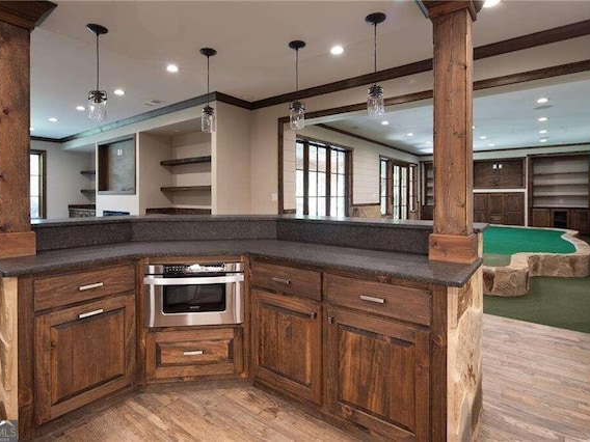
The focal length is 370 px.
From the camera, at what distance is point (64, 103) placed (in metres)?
5.68

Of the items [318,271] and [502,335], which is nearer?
[318,271]

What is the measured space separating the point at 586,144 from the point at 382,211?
6107mm

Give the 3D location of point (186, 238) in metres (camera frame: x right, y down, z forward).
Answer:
(-0.90, 0.14, 3.06)

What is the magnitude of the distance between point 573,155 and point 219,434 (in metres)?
12.7

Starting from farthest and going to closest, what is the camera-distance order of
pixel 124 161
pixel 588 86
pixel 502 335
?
pixel 124 161 > pixel 588 86 > pixel 502 335

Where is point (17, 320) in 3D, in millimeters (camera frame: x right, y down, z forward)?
(-1369, 489, 1794)

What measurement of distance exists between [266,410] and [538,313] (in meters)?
3.39

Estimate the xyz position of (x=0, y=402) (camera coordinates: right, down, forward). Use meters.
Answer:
(-1.51, 0.93, 1.86)

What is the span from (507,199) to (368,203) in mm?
5888

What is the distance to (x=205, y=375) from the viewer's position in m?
2.45

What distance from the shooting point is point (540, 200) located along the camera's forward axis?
1193 cm

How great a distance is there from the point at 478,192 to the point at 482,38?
10.2 m

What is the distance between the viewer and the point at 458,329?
5.68 ft

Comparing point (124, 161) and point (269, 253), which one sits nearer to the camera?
point (269, 253)

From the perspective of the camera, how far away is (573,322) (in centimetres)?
387

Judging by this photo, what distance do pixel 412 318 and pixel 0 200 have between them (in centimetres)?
237

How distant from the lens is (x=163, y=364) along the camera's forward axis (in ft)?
7.89

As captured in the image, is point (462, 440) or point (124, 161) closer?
point (462, 440)

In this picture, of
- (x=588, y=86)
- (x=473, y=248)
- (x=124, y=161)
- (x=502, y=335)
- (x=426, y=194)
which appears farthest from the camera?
(x=426, y=194)

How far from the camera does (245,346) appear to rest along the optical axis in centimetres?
248

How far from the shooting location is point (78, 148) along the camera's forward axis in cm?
909

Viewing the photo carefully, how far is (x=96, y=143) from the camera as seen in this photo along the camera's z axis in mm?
7763
